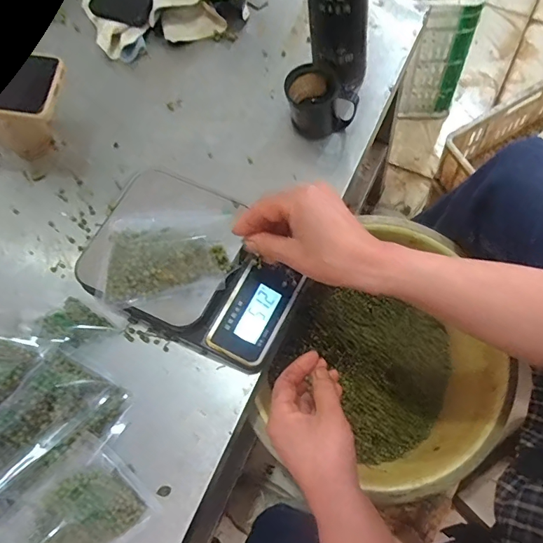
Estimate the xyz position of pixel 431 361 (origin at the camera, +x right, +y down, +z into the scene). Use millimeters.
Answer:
(265, 149, 648)

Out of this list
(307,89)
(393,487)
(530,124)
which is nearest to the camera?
(393,487)

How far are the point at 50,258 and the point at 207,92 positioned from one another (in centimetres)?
29.1

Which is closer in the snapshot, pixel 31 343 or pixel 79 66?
pixel 31 343

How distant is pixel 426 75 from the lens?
42.51 inches

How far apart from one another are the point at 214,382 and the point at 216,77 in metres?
0.416

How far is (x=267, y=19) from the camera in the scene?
0.661 meters

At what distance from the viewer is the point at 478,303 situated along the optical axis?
316 mm

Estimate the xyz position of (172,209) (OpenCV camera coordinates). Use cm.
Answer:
(-9.8, -6.0, 47.5)

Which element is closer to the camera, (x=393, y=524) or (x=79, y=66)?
(x=393, y=524)

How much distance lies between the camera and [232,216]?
461mm

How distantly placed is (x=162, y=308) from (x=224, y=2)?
45.5 cm

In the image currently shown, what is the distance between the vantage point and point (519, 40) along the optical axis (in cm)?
120.1

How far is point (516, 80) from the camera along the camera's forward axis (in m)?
1.147

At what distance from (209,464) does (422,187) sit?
33.78 inches

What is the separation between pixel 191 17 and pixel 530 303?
0.584 metres

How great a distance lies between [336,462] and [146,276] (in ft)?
0.809

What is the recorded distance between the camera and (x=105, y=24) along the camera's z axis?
2.150ft

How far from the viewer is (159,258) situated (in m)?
0.420

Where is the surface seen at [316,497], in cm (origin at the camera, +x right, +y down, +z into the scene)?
(3.5, 17.6, 30.4)

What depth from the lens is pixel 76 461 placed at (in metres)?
0.409

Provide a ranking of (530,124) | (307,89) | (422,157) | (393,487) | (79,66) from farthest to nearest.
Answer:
(422,157) > (530,124) > (79,66) > (307,89) > (393,487)

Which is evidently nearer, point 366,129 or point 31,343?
point 31,343
